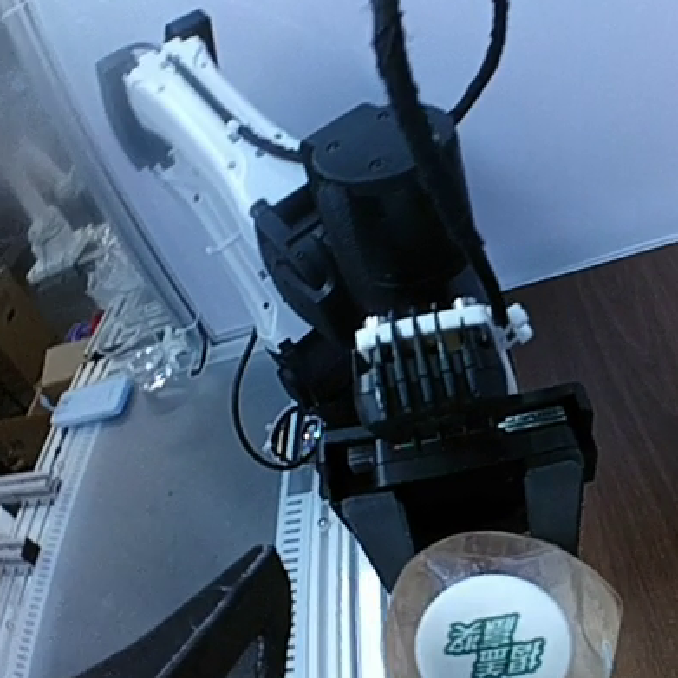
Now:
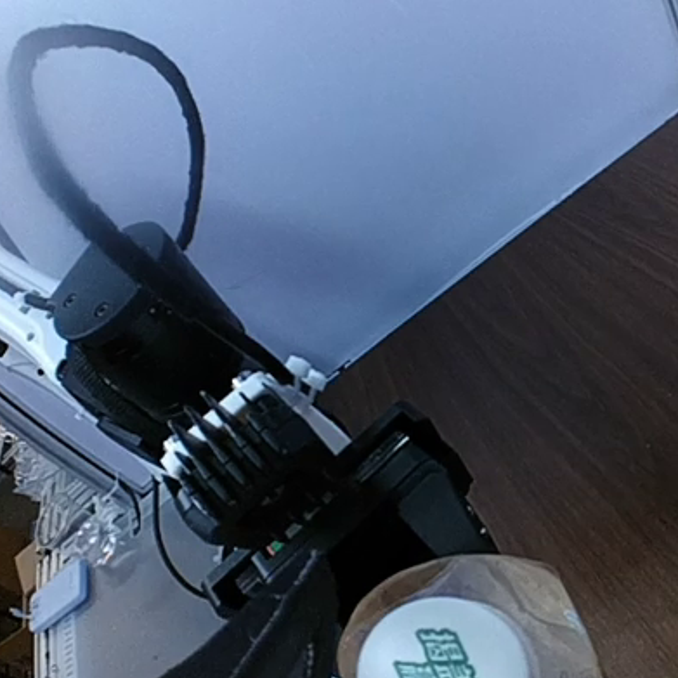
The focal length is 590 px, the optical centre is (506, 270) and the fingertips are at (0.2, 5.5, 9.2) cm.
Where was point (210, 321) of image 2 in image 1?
[460, 225]
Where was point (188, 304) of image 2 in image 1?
[448, 198]
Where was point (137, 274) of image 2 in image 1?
[415, 150]
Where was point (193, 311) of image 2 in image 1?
[449, 207]
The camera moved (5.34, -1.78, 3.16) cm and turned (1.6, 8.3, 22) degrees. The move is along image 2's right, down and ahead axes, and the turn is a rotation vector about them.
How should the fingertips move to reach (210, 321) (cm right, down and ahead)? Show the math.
In image 1: (460, 225)
Lens distortion: too large to triangulate
Depth ≈ 19.3 cm
Right of the camera ≈ -10.6 cm
Down from the camera ≈ 1.8 cm
From the fingertips = (right, down, depth) - fingertips = (-10.6, 1.8, 19.3) - (0.2, 5.5, 9.2) = (-10.8, -3.7, 10.1) cm
Would the fingertips close on that exact spot? no
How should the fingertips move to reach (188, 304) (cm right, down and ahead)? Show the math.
In image 1: (448, 198)
Lens distortion: too large to triangulate
Depth ≈ 18.7 cm
Right of the camera ≈ -11.2 cm
Down from the camera ≈ 1.2 cm
From the fingertips = (right, down, depth) - fingertips = (-11.2, 1.2, 18.7) - (0.2, 5.5, 9.2) = (-11.4, -4.3, 9.5) cm
Would the fingertips close on that exact spot? no
